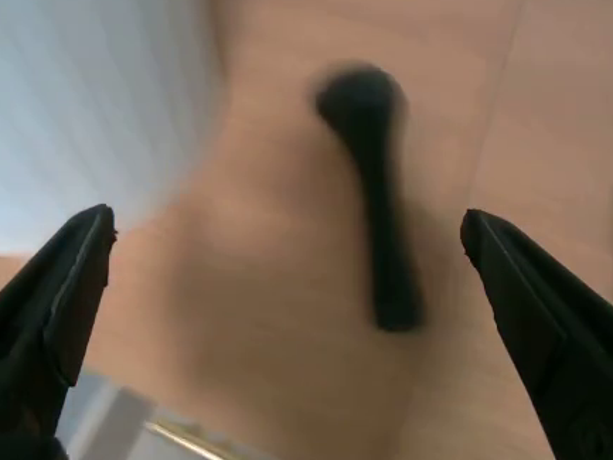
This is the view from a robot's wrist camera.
- the spot at pixel [609, 149] depth (centimetres): 27.8
- viewer distance to the spot at pixel [313, 136] (centimetres): 27.0
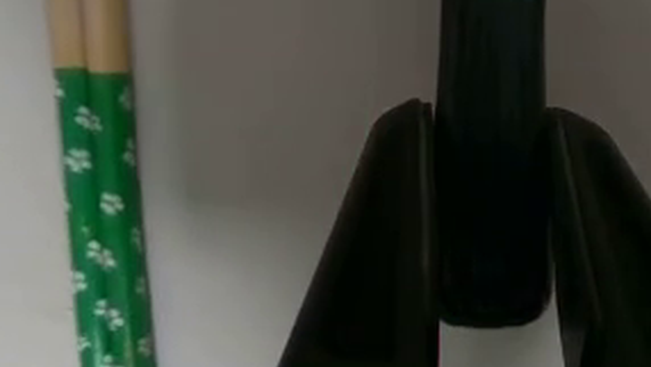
- the spot at pixel [87, 176] depth (centimetres): 15.5
- viewer distance to the spot at pixel [167, 313] (centimetres): 16.4
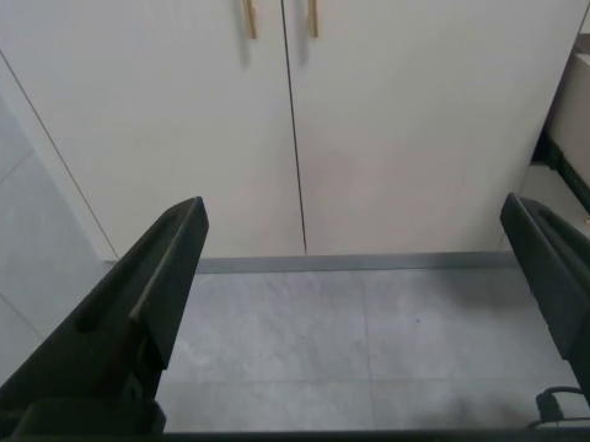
- the spot at pixel [341, 222] depth (centimetres): 80.1
- viewer distance to the spot at pixel [579, 181] (centimetres): 56.5
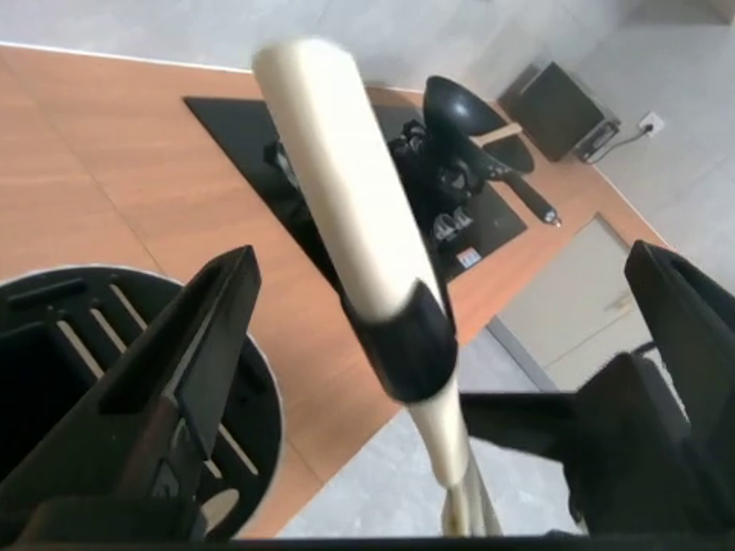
- the spot at pixel [677, 231] depth (centimetres): 160.7
- viewer distance to the spot at pixel [728, 211] (centimetres): 150.6
